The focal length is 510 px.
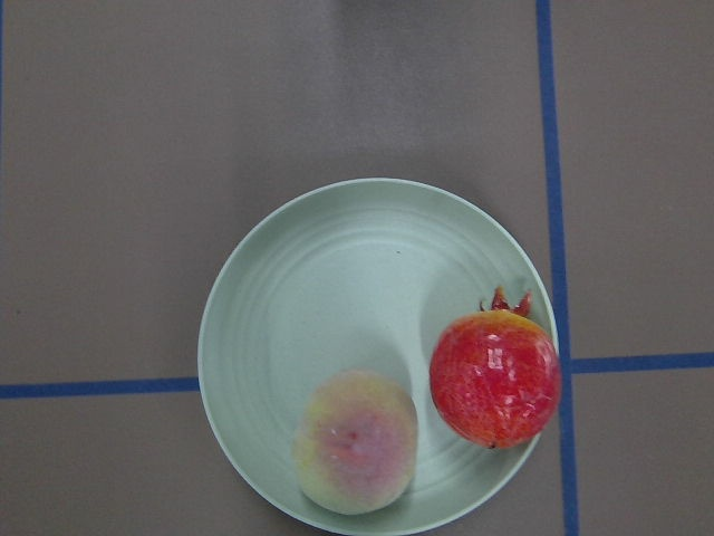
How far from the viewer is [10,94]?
1.252 feet

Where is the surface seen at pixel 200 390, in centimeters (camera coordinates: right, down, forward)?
(-11.1, 8.8, 36.4)

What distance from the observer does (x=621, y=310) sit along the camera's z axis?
353 millimetres

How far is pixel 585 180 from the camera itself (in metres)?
0.359

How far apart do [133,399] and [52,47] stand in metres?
0.267

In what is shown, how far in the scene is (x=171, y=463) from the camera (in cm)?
36.2

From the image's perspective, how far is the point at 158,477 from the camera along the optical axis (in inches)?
14.24

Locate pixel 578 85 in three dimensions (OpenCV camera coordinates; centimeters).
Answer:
(15.6, -12.7, 36.3)

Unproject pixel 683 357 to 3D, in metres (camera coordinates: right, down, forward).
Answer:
(0.222, 0.062, 0.350)

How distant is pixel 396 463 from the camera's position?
28.7 centimetres

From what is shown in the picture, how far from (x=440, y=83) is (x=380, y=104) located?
0.147 feet

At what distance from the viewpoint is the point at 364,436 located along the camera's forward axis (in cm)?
28.5

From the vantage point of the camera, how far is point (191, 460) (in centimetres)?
36.1

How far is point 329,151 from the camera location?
0.368m

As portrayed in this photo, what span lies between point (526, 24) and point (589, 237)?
15.9 centimetres

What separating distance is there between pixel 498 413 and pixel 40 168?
358 millimetres

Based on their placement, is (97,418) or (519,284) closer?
(519,284)

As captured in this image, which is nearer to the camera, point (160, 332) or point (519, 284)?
point (519, 284)

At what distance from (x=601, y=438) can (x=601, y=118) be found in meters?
0.221

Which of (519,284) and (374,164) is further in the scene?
(374,164)

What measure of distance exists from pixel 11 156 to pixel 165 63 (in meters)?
0.133
